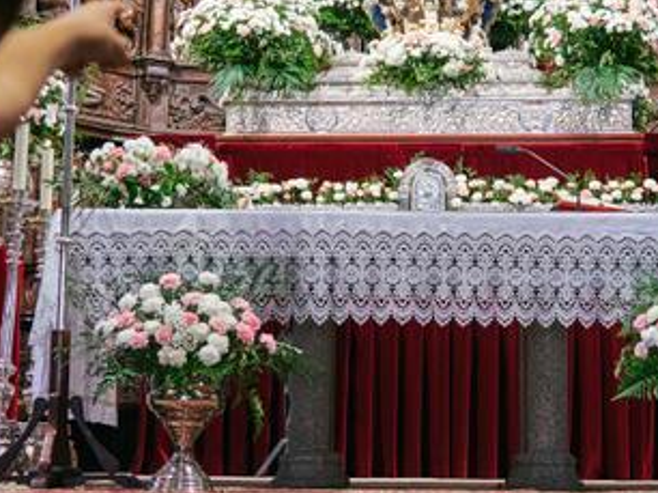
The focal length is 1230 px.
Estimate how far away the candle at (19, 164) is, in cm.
450.4
